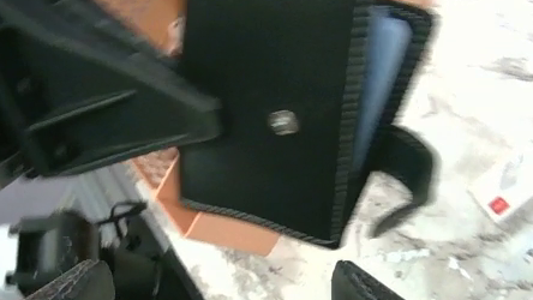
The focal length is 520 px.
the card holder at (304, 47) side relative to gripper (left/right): right
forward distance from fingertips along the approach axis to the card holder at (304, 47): 0.06 metres
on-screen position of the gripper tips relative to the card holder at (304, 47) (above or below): below
